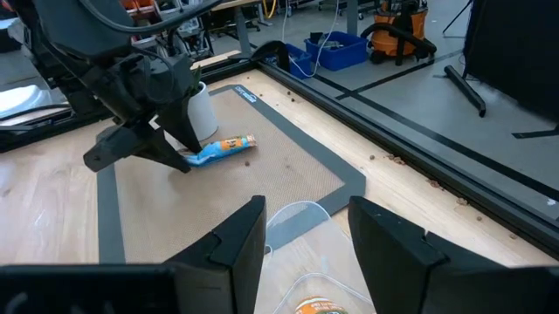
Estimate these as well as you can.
Prompt: How much does the wrist need to advance for the fingertips to be even with the bar at 222,150, in inches? Format: JSON
Response: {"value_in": 10.8}

Prompt: How far off is the small white cup at 203,109 from the hand's fingertips, in inches? Format: JSON
Response: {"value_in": 14.3}

Prompt: What left-right shift would put the TCP in line with the bar at 222,150, in inches? Format: JSON Count right as positive.
Response: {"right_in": -3.6}

